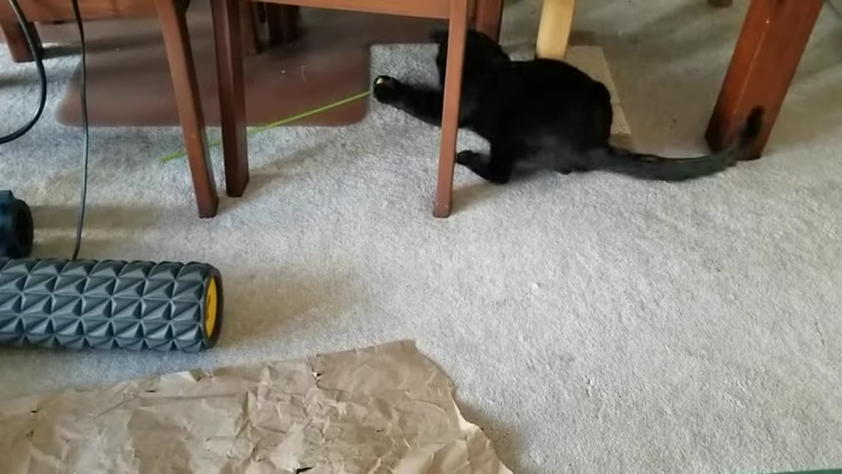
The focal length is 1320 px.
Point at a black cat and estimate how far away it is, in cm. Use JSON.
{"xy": [542, 119], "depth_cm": 202.6}
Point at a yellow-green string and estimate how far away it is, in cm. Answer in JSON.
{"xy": [278, 122], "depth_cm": 217.7}
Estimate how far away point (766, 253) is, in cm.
200.1
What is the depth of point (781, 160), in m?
2.141
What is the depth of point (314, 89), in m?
2.227
